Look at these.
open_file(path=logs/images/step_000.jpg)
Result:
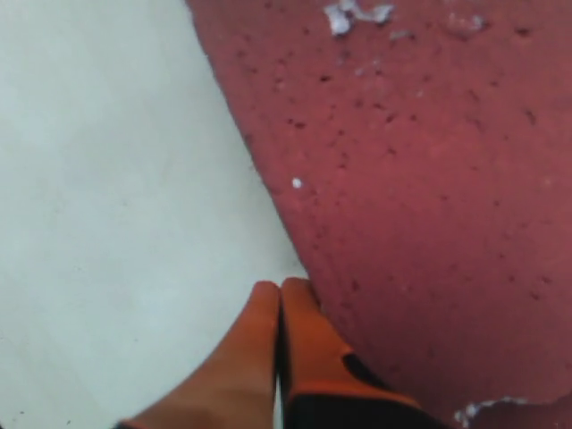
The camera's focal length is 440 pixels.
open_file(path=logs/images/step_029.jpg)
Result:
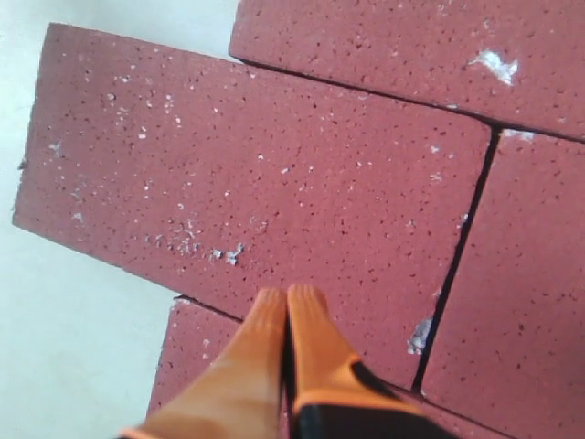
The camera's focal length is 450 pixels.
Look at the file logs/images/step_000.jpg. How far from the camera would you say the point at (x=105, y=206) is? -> 152 mm
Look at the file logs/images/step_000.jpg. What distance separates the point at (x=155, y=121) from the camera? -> 143 mm
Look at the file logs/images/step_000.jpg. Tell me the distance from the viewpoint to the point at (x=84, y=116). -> 145 mm
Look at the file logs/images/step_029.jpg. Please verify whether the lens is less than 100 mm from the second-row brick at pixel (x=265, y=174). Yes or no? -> No
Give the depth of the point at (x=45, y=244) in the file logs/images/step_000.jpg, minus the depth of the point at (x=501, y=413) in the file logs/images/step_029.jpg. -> -27 mm
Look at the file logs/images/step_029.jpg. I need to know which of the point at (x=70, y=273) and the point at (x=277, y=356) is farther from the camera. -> The point at (x=70, y=273)
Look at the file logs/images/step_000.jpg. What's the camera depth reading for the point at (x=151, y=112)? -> 143 mm
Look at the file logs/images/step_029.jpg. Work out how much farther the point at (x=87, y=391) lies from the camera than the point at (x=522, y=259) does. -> 142 mm
